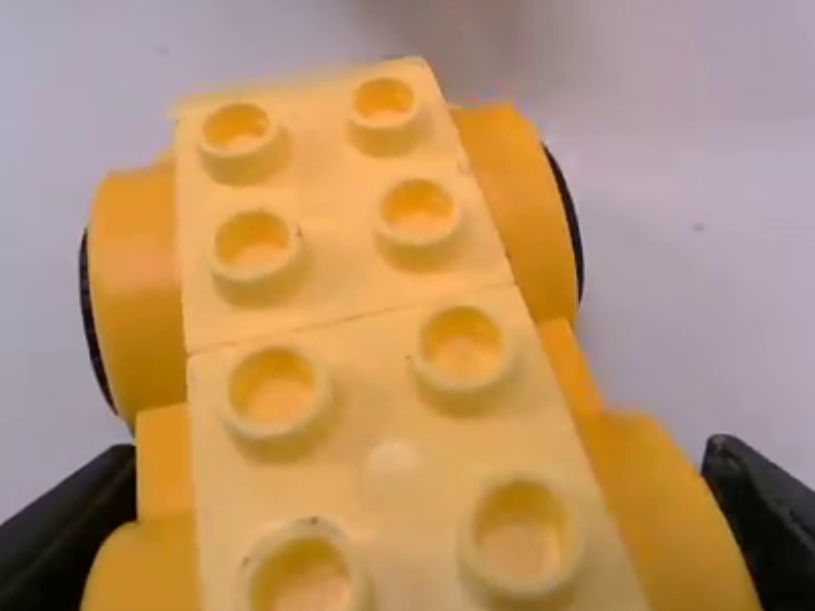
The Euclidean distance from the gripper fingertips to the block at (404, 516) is 36 millimeters.
